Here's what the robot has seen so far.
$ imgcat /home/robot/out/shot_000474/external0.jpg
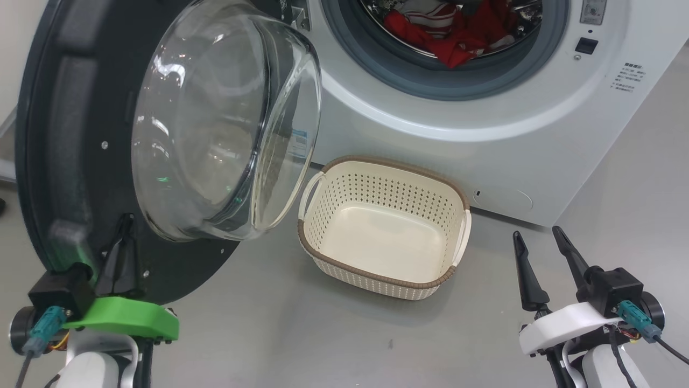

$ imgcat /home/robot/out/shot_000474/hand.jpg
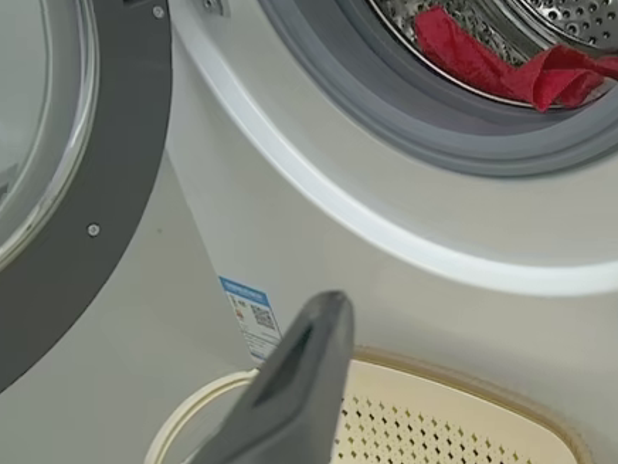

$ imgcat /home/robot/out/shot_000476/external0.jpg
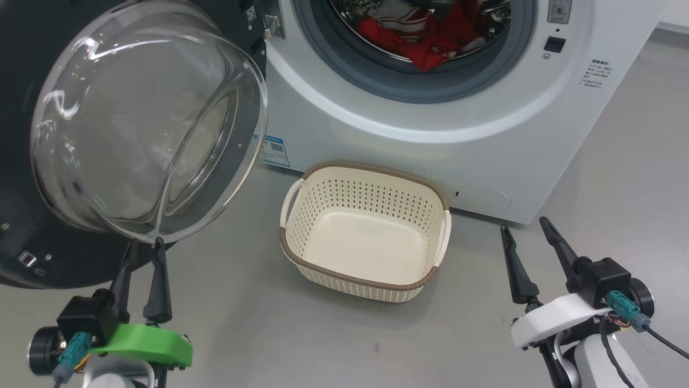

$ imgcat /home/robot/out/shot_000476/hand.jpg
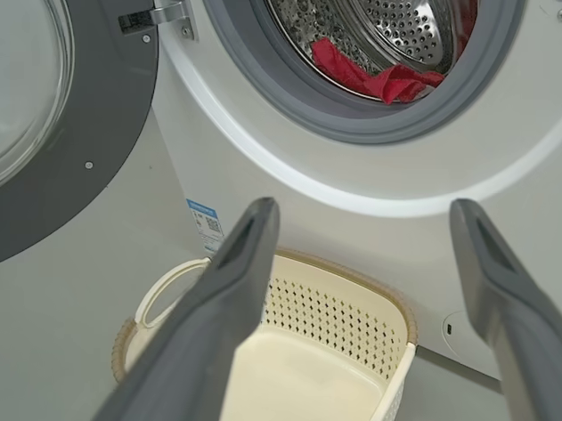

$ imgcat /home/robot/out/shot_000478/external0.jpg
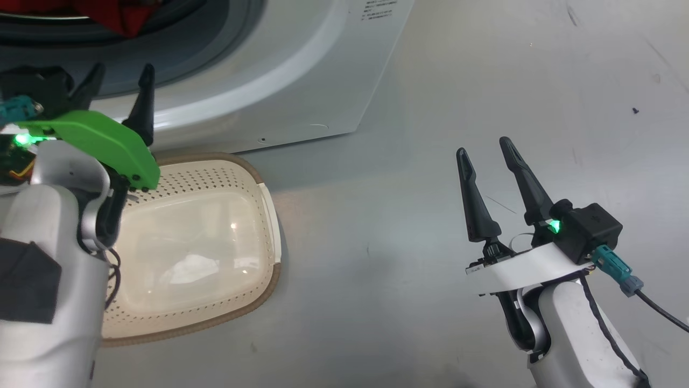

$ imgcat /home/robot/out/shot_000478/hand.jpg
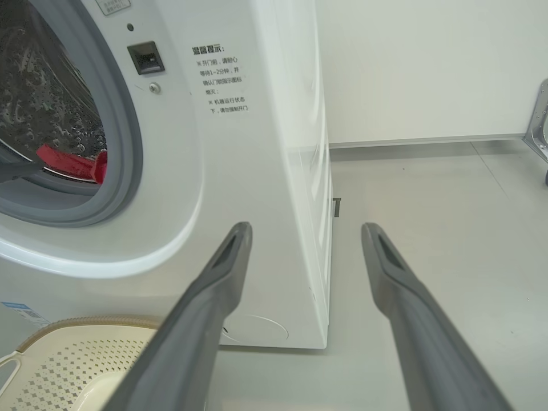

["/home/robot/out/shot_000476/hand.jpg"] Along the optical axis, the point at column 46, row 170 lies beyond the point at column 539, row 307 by 13.9 inches.
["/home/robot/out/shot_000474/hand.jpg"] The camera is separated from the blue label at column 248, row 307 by 25.2 inches.
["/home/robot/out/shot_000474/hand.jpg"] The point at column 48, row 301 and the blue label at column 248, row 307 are 8.7 inches apart.
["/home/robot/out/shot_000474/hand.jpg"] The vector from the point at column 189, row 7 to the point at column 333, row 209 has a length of 6.4 inches.
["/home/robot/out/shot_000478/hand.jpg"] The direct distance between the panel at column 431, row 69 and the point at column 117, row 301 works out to 30.6 inches.
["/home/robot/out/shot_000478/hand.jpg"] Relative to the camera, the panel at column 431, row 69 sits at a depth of 24.9 inches.
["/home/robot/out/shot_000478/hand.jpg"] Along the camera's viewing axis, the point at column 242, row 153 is 8.4 inches out.
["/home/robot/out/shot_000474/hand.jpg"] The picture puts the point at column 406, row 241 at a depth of 18.6 inches.
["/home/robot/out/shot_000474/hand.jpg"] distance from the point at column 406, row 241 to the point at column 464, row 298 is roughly 2.2 inches
